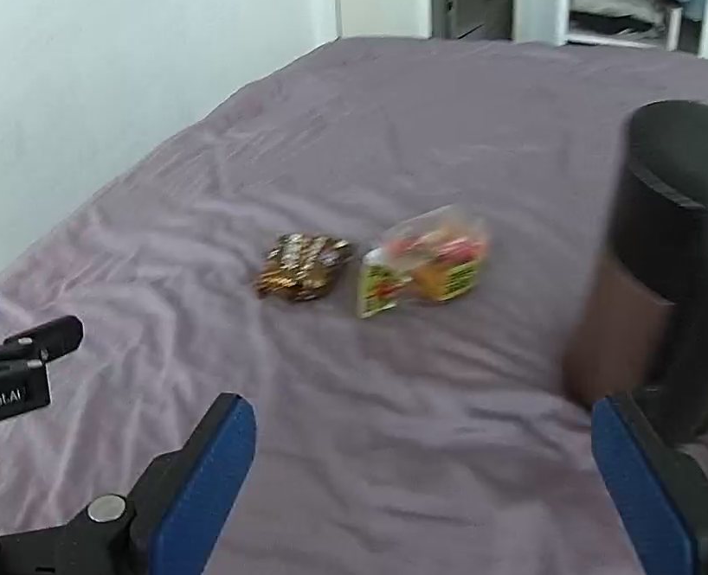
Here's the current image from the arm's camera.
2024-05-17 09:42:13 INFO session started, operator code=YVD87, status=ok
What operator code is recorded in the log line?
YVD87
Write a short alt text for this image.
A gripper with blue pads reaches over a purplish sheet where two shiny wrapped packets lie.
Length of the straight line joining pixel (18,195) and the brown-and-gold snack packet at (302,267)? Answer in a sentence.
From pixel (18,195) to the brown-and-gold snack packet at (302,267) it is 107.0 cm.
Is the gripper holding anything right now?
No, the gripper's jaws are open with nothing between them.
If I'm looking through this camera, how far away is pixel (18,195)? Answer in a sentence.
The distance from the camera to pixel (18,195) comes out to 116.3 cm.
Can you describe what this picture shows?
Two small snack packets lie on a wrinkled mauve cloth, with a dark cylindrical object on the right and open blue-padded gripper jaws in the foreground.
